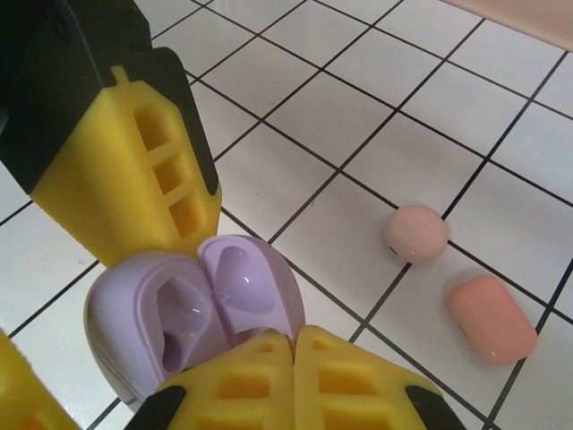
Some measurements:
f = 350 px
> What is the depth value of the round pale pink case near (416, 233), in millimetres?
Looks like 278 millimetres.
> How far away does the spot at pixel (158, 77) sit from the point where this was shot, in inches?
Roughly 3.3 inches.
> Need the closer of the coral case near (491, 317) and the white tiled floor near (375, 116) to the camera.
Closer: the coral case
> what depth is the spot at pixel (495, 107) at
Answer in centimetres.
36.3 centimetres from the camera.
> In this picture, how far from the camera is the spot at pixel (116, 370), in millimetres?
80 millimetres or so.
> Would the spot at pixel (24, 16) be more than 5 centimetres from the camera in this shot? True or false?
True
